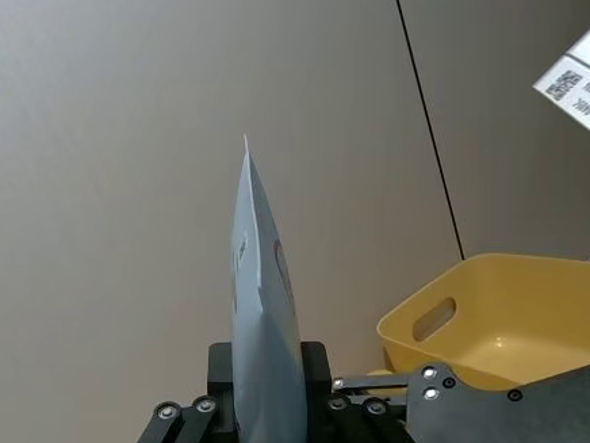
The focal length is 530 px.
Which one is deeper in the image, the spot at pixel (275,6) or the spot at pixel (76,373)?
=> The spot at pixel (275,6)
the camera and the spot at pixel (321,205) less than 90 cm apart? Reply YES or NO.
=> YES
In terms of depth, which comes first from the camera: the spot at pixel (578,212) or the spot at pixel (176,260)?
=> The spot at pixel (176,260)
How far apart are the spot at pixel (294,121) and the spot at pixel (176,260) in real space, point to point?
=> 17.9 cm
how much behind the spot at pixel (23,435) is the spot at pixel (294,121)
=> 12.3 cm
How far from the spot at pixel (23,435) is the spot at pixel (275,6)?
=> 43.9 cm
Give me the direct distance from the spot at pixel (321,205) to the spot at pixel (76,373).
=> 28.6 cm
